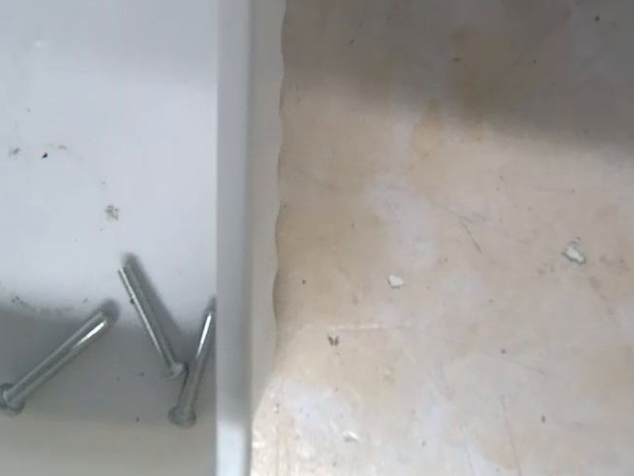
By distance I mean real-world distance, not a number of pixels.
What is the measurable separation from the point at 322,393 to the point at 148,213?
6.8 cm

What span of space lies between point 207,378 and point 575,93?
12.2 centimetres

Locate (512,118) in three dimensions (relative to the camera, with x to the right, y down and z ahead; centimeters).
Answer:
(4.9, -2.9, 16.5)

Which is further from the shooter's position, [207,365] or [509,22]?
[207,365]

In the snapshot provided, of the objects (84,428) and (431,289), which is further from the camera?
(84,428)

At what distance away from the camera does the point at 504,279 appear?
17.2cm

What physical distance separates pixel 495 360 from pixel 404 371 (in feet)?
0.078

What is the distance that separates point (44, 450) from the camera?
7.76 inches

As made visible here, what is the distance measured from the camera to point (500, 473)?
0.180 m

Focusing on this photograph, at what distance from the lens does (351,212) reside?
0.571 ft

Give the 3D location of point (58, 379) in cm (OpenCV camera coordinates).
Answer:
(-7.8, 3.9, 19.4)

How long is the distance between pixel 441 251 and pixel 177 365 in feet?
0.262

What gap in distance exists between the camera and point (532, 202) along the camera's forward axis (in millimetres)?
167

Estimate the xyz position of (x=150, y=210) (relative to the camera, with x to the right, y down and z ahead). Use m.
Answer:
(-0.047, -0.008, 0.181)

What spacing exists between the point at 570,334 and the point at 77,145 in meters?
0.142

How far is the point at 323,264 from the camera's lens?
177 millimetres

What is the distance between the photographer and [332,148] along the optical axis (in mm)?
172

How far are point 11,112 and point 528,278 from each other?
151mm

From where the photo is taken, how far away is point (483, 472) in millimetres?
181

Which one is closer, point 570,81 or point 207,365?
point 570,81

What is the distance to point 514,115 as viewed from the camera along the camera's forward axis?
0.164 metres
